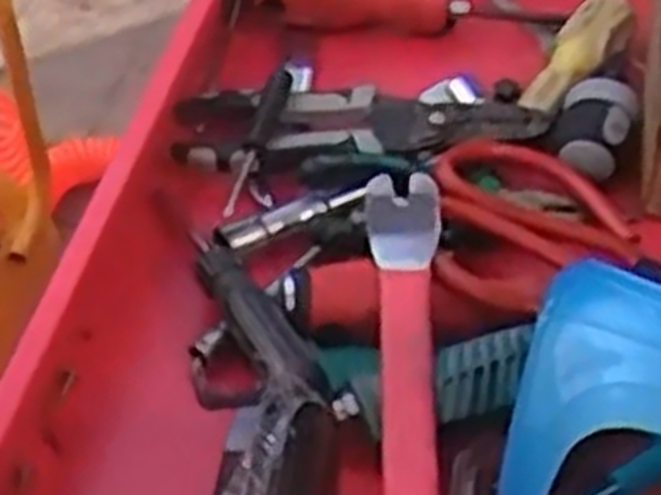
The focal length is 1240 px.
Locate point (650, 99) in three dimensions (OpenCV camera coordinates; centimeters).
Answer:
(14.6, -6.8, 57.7)

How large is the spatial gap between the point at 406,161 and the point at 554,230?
75mm

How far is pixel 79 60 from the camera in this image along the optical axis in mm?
1646

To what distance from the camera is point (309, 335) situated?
0.509 m

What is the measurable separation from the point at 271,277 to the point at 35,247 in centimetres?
64.4

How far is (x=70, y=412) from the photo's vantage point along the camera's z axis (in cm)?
51.3

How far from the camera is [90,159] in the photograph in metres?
1.469

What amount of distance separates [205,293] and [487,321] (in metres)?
0.126

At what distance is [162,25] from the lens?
1662mm

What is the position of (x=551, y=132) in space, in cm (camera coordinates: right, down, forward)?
(10.5, -5.5, 59.9)

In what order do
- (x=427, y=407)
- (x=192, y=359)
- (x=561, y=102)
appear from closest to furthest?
(x=427, y=407), (x=192, y=359), (x=561, y=102)

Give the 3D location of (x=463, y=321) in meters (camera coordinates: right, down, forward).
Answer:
(0.054, 0.030, 0.511)

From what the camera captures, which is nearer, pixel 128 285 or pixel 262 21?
pixel 128 285

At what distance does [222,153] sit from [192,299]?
0.268 feet

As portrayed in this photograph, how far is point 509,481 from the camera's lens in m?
0.443

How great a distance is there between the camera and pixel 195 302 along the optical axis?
0.550m

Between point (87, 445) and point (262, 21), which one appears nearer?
point (87, 445)

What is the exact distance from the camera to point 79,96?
5.345 ft

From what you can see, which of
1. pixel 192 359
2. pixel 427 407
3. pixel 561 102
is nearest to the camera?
pixel 427 407

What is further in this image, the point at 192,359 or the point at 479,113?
the point at 479,113

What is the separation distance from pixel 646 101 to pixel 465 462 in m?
0.199

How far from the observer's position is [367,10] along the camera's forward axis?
0.656m

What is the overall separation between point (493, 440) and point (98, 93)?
123.1 cm
